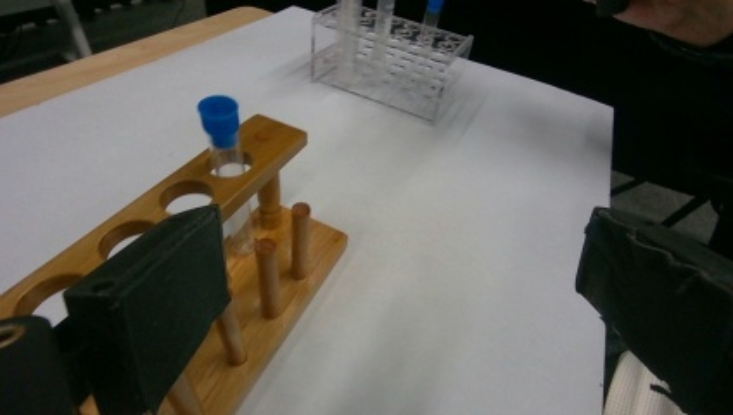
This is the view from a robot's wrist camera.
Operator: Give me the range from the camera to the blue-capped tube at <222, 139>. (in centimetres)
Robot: Roughly 16.2 centimetres
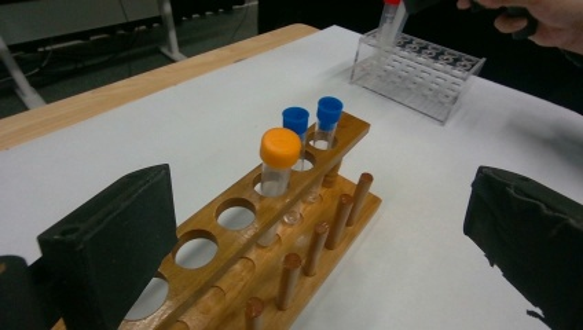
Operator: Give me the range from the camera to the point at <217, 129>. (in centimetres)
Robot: Roughly 35.8 centimetres
